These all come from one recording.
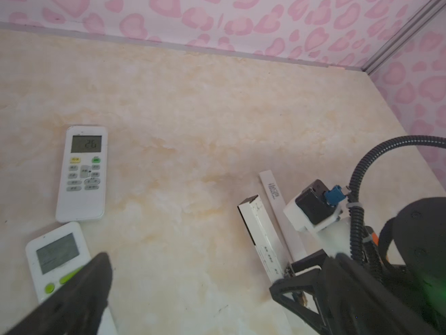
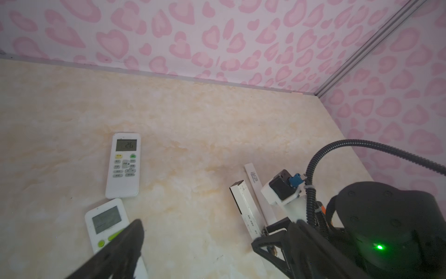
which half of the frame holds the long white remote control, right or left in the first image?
Left.
